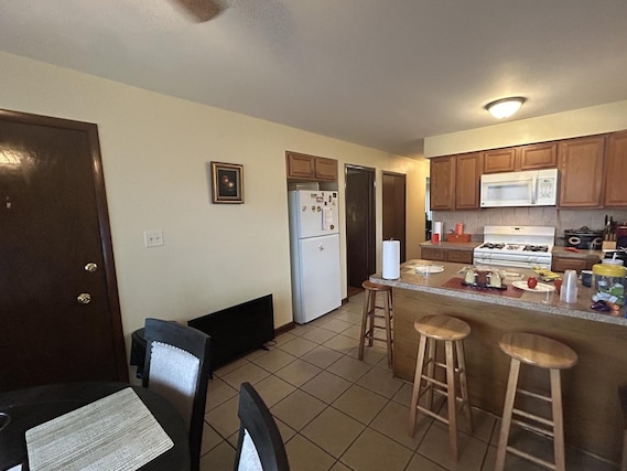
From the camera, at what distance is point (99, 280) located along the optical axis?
2.09m

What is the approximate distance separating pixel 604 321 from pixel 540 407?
2.49ft

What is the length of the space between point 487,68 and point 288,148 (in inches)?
78.3

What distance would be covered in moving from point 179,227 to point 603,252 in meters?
4.08

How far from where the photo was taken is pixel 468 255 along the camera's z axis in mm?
3526

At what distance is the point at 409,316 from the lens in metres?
2.23

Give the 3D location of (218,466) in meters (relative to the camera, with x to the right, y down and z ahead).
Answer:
(-0.53, 1.30, 1.65)

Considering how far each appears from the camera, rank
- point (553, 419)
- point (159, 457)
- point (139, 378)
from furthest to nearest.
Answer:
point (139, 378) > point (553, 419) > point (159, 457)

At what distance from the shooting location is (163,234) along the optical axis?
240cm

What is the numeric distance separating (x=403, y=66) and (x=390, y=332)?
6.78ft

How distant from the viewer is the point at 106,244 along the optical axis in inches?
82.3

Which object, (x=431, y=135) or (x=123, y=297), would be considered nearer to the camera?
(x=123, y=297)

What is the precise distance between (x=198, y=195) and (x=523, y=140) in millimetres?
3597

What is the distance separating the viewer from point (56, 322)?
1941 mm

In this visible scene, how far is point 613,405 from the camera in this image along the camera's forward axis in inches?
59.1

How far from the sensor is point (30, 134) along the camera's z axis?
1.83 metres

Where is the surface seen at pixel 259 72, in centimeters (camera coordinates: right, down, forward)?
(-36, -109, 200)

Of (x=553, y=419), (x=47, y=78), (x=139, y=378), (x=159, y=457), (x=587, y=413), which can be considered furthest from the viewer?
(x=139, y=378)

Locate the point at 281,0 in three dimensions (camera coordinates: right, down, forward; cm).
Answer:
(-14, -104, 133)

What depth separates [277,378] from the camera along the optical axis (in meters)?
2.47

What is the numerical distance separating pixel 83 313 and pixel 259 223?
1586 millimetres

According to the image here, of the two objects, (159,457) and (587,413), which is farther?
(587,413)

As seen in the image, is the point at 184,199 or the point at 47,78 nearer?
the point at 47,78
